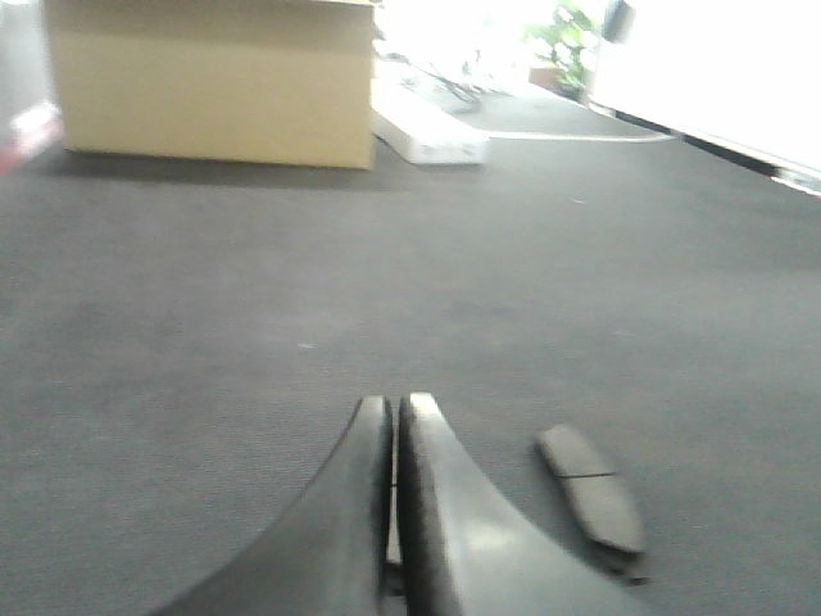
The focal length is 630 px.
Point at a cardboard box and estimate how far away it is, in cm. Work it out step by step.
Location: (223, 80)
Edges: (57, 84), (370, 84)
Span in the image = 370 - 57 = 313 px
Physical span ~ 44.2 cm
Distance from the camera = focal length * physical span / span in the image = 630 * 44.2 / 313 = 89.0 cm
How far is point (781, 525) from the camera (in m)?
0.365
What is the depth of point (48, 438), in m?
0.385
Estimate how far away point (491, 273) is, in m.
0.669
